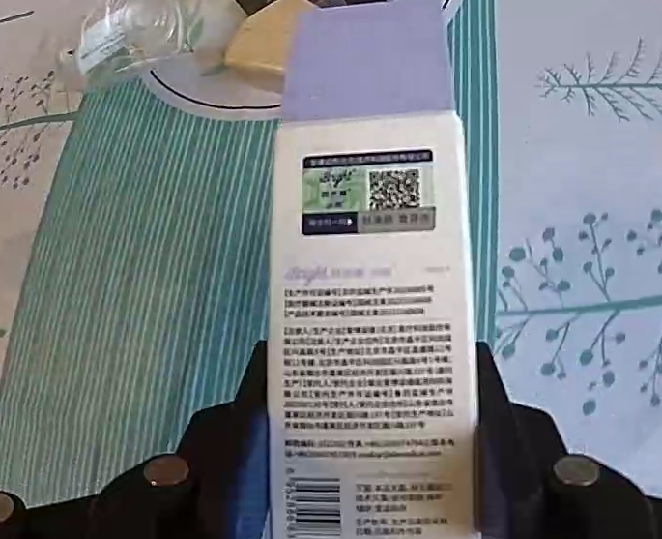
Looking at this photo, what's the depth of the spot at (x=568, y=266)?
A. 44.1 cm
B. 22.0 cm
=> B
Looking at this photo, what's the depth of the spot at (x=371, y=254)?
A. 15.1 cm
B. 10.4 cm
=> B
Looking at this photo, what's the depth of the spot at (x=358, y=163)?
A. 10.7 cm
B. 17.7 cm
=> A
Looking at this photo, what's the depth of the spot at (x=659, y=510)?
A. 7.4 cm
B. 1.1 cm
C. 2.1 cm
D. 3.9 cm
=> A
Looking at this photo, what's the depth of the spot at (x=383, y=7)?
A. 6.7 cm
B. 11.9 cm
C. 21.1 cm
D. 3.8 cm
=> B
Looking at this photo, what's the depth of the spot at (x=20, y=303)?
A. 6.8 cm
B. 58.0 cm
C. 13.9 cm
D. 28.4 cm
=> D
